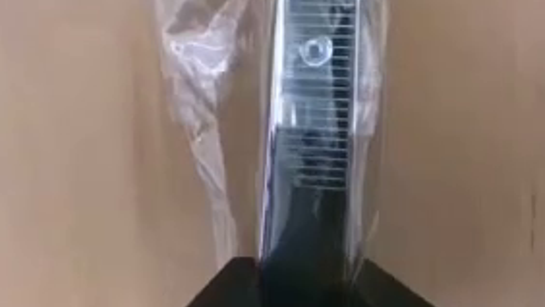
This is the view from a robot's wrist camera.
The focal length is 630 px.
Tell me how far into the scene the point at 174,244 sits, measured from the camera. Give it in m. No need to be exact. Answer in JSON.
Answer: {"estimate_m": 0.11}
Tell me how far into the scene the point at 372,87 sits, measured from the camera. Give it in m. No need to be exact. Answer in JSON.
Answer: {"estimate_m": 0.09}
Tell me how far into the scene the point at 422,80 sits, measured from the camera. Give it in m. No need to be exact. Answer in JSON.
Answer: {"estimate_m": 0.10}
